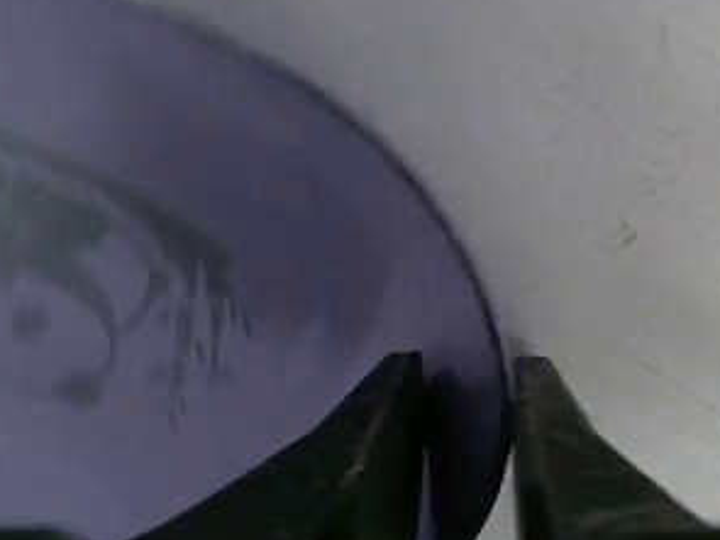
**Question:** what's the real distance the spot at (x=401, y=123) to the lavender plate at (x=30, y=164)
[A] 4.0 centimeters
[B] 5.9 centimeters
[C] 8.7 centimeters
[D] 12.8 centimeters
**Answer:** B

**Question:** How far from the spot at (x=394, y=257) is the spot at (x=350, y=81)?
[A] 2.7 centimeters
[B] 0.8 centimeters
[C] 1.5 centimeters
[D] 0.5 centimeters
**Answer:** A

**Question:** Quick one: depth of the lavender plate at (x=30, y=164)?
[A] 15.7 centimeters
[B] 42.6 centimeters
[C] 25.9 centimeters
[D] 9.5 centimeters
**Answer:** A

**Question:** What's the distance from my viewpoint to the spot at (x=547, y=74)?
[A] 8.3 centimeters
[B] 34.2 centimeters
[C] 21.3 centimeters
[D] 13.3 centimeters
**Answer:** D

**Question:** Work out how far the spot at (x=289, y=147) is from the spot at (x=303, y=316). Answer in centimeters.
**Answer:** 2.7 centimeters.

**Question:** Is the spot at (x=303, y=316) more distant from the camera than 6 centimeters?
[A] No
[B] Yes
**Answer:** B

